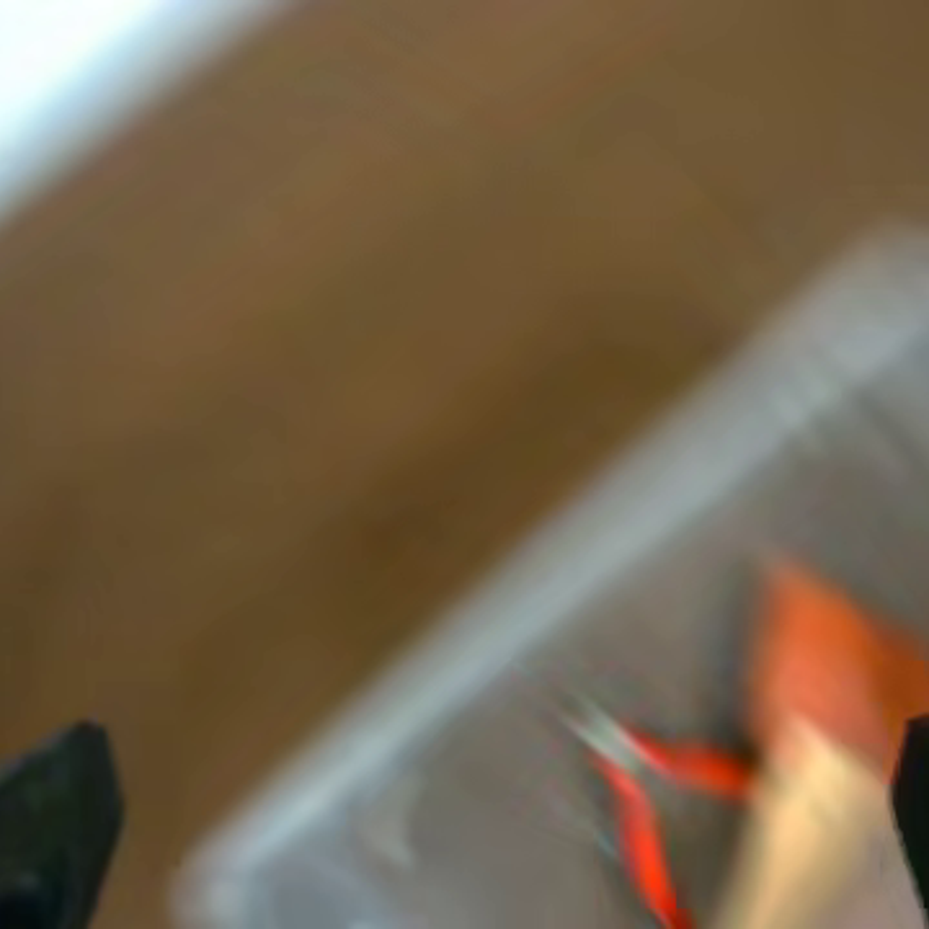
Estimate how much forward motion is left before the fingertips draw even with the pliers. (in centimetres) A rough figure will do. Leave out the unit.
=> 19
Work out how far left or right the pliers is from the claw. (in centimetres) A rough figure will do. Leave out the unit. Positive means right.
=> 8
